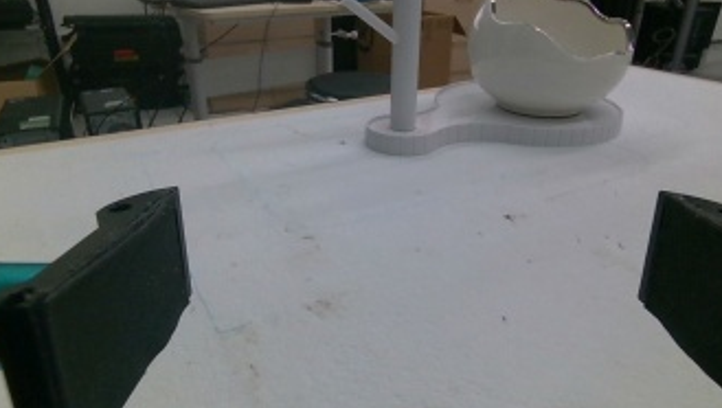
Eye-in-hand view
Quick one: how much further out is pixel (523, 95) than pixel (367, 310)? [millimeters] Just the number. 181
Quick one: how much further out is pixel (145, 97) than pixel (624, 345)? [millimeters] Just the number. 2107
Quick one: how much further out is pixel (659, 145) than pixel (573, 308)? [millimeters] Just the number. 180
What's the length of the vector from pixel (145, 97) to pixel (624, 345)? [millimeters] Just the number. 2464
